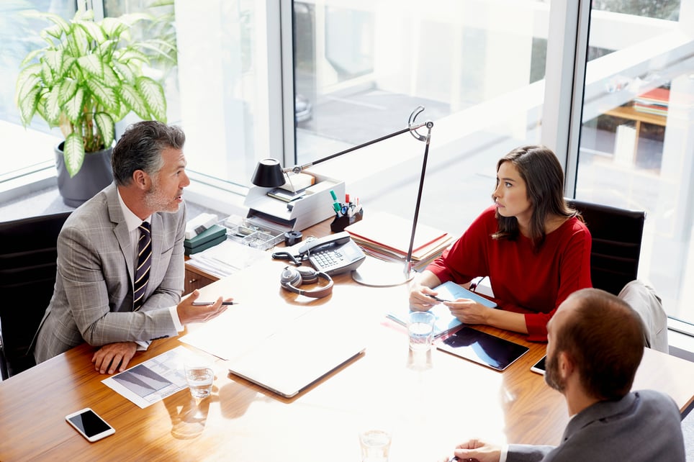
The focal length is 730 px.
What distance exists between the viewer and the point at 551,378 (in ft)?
5.46

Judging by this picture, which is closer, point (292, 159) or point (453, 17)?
point (453, 17)

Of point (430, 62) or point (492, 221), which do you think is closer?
point (492, 221)

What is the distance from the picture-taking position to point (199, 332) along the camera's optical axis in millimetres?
2471

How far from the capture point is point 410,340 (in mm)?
2387

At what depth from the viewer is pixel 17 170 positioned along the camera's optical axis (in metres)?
5.61

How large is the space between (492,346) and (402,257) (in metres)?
0.73

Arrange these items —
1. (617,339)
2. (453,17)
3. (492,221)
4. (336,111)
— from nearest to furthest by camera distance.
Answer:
(617,339) < (492,221) < (453,17) < (336,111)

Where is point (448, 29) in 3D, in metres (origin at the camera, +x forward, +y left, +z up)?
(3.87, -0.54, 1.07)

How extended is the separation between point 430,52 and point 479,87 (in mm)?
343

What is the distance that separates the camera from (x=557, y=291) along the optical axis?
2676 mm

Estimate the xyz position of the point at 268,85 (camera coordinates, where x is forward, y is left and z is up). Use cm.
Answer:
(457, 49, 91)

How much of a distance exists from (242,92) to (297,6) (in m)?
0.70

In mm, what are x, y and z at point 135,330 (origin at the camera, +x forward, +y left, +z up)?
(2371, 684, -323)

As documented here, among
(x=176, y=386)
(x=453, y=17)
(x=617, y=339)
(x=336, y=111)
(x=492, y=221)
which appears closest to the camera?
(x=617, y=339)

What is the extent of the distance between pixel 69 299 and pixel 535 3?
253cm

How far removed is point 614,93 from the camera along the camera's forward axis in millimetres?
3496

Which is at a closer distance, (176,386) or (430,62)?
(176,386)

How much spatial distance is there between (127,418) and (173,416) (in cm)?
13

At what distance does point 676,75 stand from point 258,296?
2.10 m

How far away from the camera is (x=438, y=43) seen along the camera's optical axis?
12.9 feet

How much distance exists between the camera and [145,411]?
206 cm

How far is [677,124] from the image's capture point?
3307 millimetres
